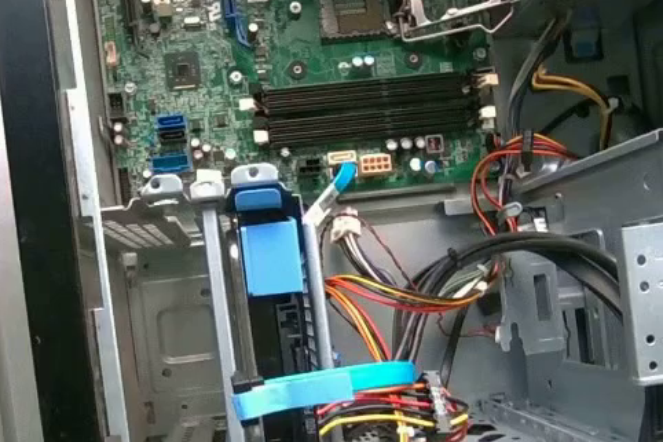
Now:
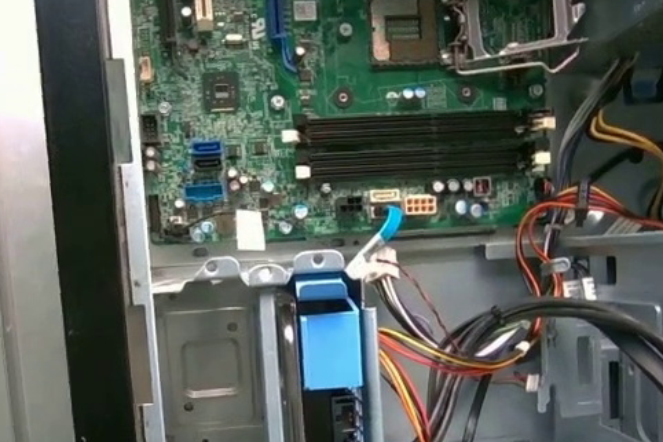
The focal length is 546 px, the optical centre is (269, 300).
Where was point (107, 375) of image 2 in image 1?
[58, 278]
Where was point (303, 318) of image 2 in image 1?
[243, 229]
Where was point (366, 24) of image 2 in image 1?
[315, 1]
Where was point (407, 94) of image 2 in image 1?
[357, 62]
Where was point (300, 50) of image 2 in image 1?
[253, 27]
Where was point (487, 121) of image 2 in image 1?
[435, 83]
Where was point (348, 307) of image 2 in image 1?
[285, 218]
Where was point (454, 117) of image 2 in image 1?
[403, 81]
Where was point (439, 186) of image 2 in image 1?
[392, 145]
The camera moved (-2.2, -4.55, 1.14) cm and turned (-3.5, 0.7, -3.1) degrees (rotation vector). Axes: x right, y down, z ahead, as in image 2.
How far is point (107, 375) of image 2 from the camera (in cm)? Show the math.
In image 1: (58, 278)
Lens distortion: small
Without the rotation = (58, 278) rotated by (3.5, -0.7, 3.1) degrees = (52, 233)
Parallax in y = 233 - 375 = -142 px
Pixels from centre = 233 - 300 = -67 px
Depth = (focal length · move down - pixels from centre · move ahead) / parallax = (546 · (-4.55) - (-67) · 1.14) / (-142) = (-2484.3 - (-76.38)) / (-142) = -2407.92 / (-142) = 17.0 cm
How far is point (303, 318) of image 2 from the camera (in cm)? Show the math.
In image 1: (243, 229)
Lens distortion: small
Without the rotation = (243, 229) rotated by (3.5, -0.7, 3.1) degrees = (241, 193)
Parallax in y = 193 - 318 = -125 px
Pixels from centre = 193 - 300 = -107 px
Depth = (focal length · move down - pixels from centre · move ahead) / parallax = (546 · (-4.55) - (-107) · 1.14) / (-125) = (-2484.3 - (-121.98)) / (-125) = -2362.32 / (-125) = 18.9 cm
